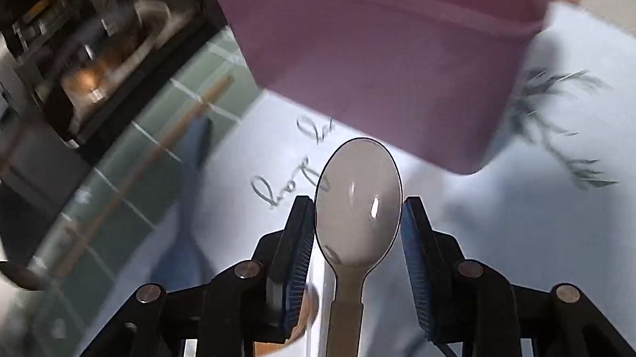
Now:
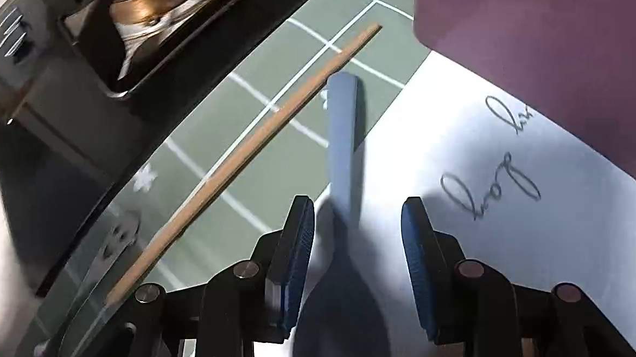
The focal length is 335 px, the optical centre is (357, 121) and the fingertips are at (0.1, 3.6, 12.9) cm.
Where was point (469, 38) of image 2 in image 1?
[295, 78]
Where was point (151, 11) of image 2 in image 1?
[92, 82]
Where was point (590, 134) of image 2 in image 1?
[379, 132]
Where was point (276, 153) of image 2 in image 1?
[158, 173]
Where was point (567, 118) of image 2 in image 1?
[363, 123]
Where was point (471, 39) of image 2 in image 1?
[297, 79]
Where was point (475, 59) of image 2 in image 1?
[299, 91]
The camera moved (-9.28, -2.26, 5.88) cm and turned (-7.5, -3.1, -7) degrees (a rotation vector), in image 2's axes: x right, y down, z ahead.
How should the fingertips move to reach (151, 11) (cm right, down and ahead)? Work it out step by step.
Same point in image 1: (92, 82)
Lens distortion: too large to triangulate
Estimated depth ≈ 20.7 cm
Right of the camera ≈ -15.5 cm
Down from the camera ≈ -8.3 cm
Offset = (right, down, depth) - fingertips = (-15.5, -8.3, 20.7) - (0.1, 3.6, 12.9) = (-15.6, -11.9, 7.8) cm
Between the fingers? no
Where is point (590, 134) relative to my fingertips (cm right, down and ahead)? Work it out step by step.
Same point in image 1: (379, 132)
Lens distortion: too large to triangulate
Estimated depth ≈ 13.8 cm
Right of the camera ≈ 11.7 cm
Down from the camera ≈ 0.6 cm
Offset = (right, down, depth) - fingertips = (11.7, 0.6, 13.8) - (0.1, 3.6, 12.9) = (11.6, -3.0, 0.9) cm
Between the fingers? no
